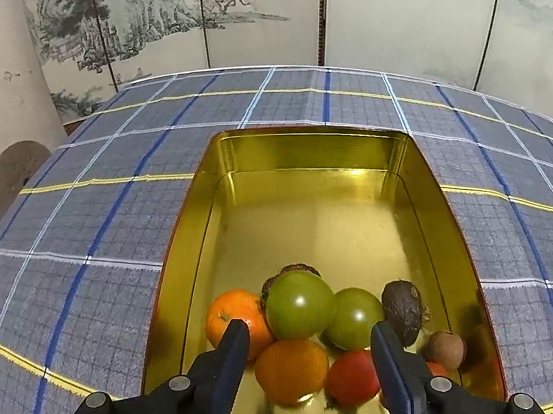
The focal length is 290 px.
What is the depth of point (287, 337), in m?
0.143
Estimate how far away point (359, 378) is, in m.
0.134
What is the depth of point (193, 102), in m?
0.389
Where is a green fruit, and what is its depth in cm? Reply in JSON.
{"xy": [300, 307], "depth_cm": 13.7}
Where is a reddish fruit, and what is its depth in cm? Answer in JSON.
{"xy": [351, 382], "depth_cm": 13.4}
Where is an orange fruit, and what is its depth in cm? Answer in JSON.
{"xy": [292, 369], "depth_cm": 13.9}
